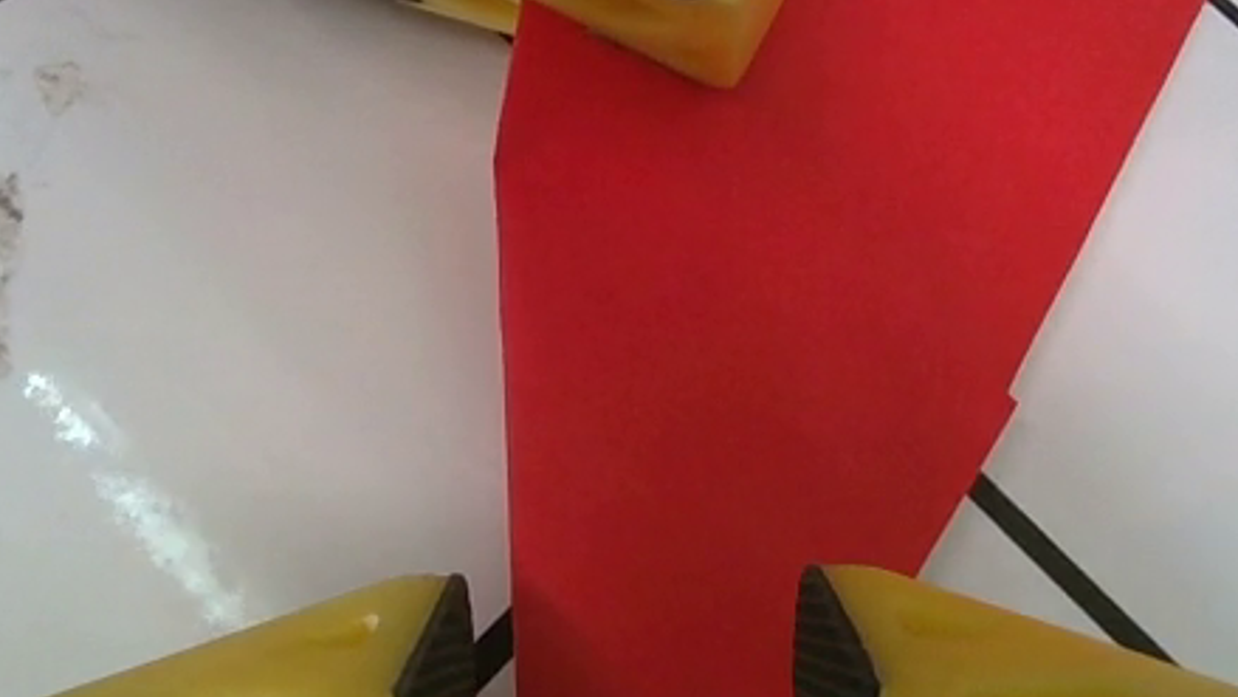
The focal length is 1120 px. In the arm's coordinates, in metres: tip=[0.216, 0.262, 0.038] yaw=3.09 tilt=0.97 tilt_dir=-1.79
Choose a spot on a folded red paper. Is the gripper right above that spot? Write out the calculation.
Folded red paper: pixel (813, 266)
Spot straight below the gripper: (578, 669)
Error right in the picture ≈ 0.030 m
Error up in the picture ≈ 0.048 m
Picture right, in the arm's axes = (cos(yaw), sin(yaw)) = (cos(3.09), sin(3.09)) = (-0.999, 0.052)
Picture up, in the arm's axes = (-sin(yaw), cos(yaw)) = (-0.052, -0.999)
Move = error right · picture right + error up · picture up = 0.030 · (-0.999, 0.052) + 0.048 · (-0.052, -0.999) = (-0.032, -0.046) m
New position = tip + move = (0.216, 0.262) + (-0.032, -0.046) = (0.184, 0.216) m
Length of the move = √((-0.032)² + (-0.046)²) = 0.056 m
Lined up (within 0.02 m)? 0.056 ≥ 0.02, so no
